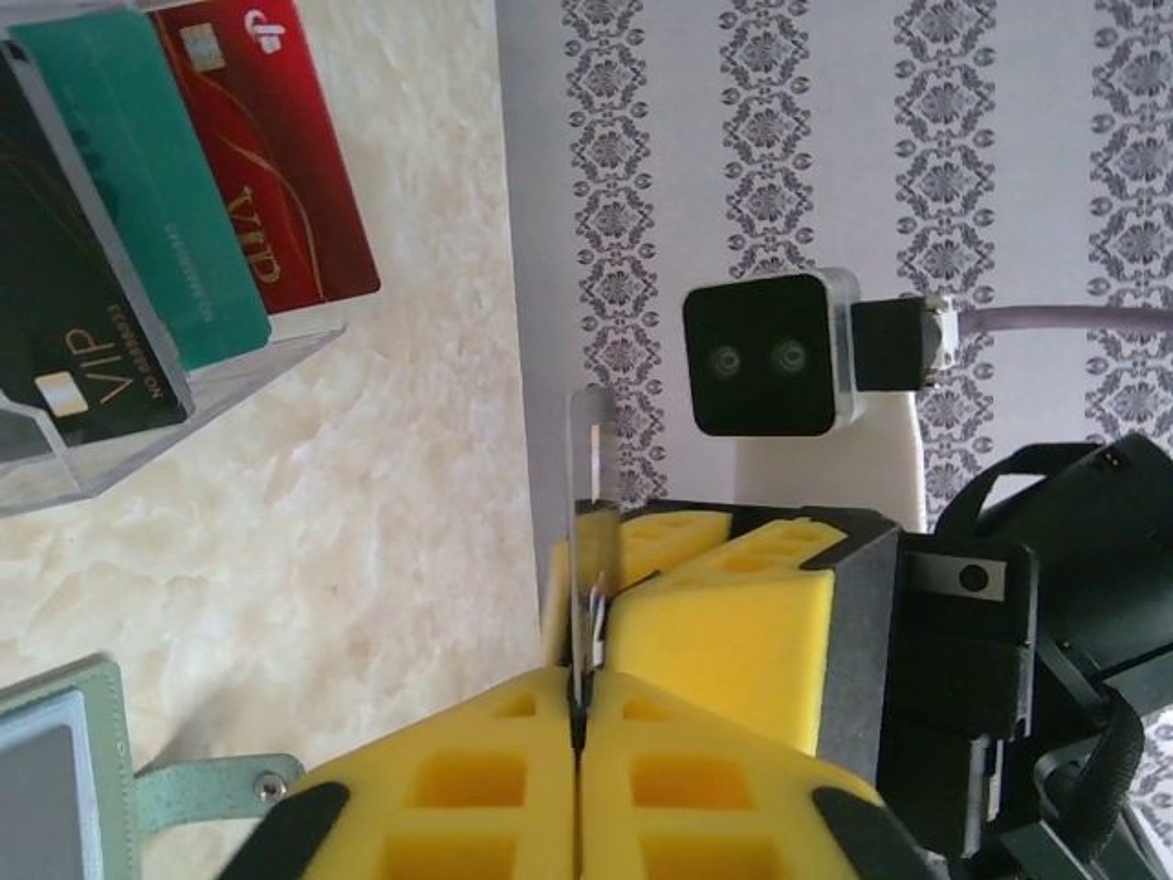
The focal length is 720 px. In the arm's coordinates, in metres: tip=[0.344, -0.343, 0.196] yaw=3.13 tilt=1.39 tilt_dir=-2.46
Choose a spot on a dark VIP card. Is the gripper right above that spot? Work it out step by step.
Dark VIP card: at (74, 351)
Spot straight below the gripper: left of the picture
Error right in the picture ≈ 0.033 m
Error up in the picture ≈ 0.073 m
Picture right, in the arm's axes = (cos(yaw), sin(yaw)) = (cos(3.13), sin(3.13)) = (-1.000, 0.012)
Picture up, in the arm's axes = (-sin(yaw), cos(yaw)) = (-0.012, -1.000)
Move = error right × picture right + error up × picture up = 0.033 × (-1.000, 0.012) + 0.073 × (-0.012, -1.000) = (-0.034, -0.073) m
Goal = tip + move = (0.344, -0.343) + (-0.034, -0.073) = (0.310, -0.416) m
Distance to move = √((-0.034)² + (-0.073)²) = 0.081 m
Lined up (within 0.02 m)? 0.081 ≥ 0.02, so no
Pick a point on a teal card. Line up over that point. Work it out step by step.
Teal card: at (149, 184)
Spot straight below the gripper: left of the picture
Error right in the picture ≈ 0.037 m
Error up in the picture ≈ 0.118 m
Picture right, in the arm's axes = (cos(yaw), sin(yaw)) = (cos(3.13), sin(3.13)) = (-1.000, 0.012)
Picture up, in the arm's axes = (-sin(yaw), cos(yaw)) = (-0.012, -1.000)
Move = error right × picture right + error up × picture up = 0.037 × (-1.000, 0.012) + 0.118 × (-0.012, -1.000) = (-0.038, -0.118) m
Goal = tip + move = (0.344, -0.343) + (-0.038, -0.118) = (0.306, -0.461) m
Distance to move = √((-0.038)² + (-0.118)²) = 0.124 m
Lined up already (within 0.02 m)? 0.124 ≥ 0.02, so no
